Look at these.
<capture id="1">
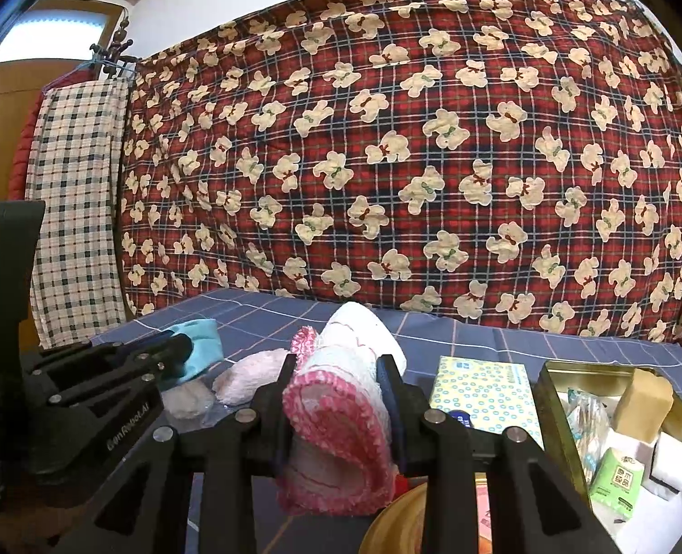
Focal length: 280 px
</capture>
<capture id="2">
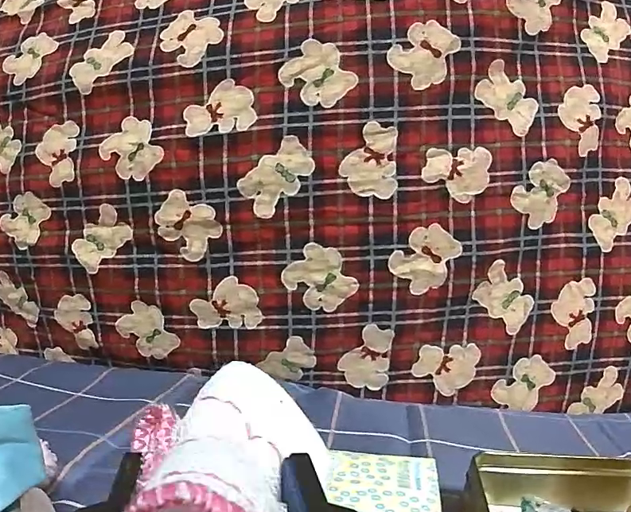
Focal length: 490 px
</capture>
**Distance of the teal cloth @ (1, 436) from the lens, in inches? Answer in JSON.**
{"value_in": 5.5}

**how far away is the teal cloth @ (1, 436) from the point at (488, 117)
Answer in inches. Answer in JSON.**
{"value_in": 19.2}

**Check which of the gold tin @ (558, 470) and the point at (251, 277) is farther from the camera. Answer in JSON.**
{"value": "point at (251, 277)"}

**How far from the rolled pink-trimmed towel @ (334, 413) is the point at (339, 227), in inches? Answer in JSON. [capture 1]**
{"value_in": 17.5}

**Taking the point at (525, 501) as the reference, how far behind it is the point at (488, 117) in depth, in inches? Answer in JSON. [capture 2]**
{"value_in": 8.4}

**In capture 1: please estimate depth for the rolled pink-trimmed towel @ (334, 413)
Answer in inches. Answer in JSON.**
{"value_in": 2.8}

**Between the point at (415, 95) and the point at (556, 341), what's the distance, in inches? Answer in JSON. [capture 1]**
{"value_in": 19.2}

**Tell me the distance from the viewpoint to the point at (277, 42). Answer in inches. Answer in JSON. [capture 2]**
{"value_in": 18.4}

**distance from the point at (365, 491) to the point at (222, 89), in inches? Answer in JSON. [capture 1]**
{"value_in": 30.1}

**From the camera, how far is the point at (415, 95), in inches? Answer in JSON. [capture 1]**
{"value_in": 15.4}

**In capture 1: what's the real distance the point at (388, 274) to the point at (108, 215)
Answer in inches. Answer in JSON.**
{"value_in": 35.7}

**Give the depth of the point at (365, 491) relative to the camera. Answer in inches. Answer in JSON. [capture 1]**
{"value_in": 2.8}

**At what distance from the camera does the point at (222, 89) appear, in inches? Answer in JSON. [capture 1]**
{"value_in": 20.9}

